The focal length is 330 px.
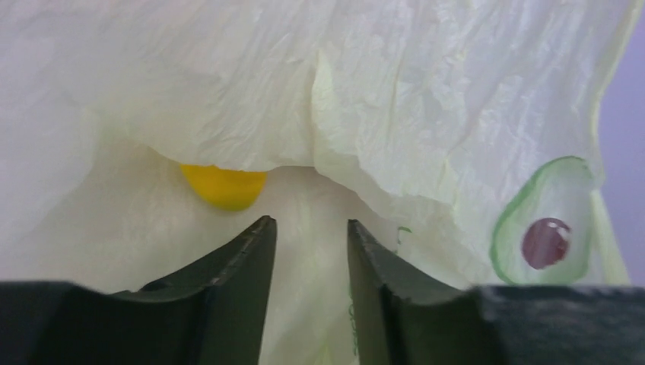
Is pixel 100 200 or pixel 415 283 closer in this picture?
pixel 415 283

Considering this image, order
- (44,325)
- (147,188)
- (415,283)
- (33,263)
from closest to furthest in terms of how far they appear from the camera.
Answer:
(44,325)
(415,283)
(33,263)
(147,188)

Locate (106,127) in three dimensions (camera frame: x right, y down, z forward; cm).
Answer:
(-12.0, -3.3, 18.4)

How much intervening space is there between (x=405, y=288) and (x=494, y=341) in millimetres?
43

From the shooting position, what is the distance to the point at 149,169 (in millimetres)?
192

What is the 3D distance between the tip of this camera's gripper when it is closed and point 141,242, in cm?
10.2

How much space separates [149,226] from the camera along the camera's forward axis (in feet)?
0.61

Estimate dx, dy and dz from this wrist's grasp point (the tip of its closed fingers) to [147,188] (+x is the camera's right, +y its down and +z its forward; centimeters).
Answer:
(-9.5, -1.6, 4.0)

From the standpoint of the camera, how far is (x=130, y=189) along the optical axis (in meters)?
0.18

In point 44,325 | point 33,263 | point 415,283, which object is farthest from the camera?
point 33,263

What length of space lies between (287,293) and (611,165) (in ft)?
1.37

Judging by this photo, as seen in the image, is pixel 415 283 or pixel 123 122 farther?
pixel 123 122

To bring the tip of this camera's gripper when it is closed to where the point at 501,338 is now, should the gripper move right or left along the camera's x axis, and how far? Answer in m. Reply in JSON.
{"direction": "right", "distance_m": 0.021}

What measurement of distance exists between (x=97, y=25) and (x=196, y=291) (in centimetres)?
19.9

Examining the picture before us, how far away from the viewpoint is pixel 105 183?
179 millimetres

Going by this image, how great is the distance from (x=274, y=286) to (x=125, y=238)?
0.09m

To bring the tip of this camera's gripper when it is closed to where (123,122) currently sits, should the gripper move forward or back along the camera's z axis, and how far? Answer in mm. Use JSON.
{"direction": "forward", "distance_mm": 36}

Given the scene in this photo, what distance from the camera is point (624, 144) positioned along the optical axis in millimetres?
373

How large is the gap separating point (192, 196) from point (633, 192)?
0.49 metres

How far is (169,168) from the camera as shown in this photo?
0.651 ft

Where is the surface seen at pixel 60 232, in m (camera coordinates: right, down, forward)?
(-0.131, 0.023, 0.164)

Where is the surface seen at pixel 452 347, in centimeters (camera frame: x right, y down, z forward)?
(1.4, 1.6, 3.3)

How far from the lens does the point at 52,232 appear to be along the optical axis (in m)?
0.16

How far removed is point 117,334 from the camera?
0.04 metres

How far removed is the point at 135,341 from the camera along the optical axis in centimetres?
4.3

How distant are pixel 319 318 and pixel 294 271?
1.42 inches

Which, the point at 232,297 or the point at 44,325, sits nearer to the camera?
the point at 44,325
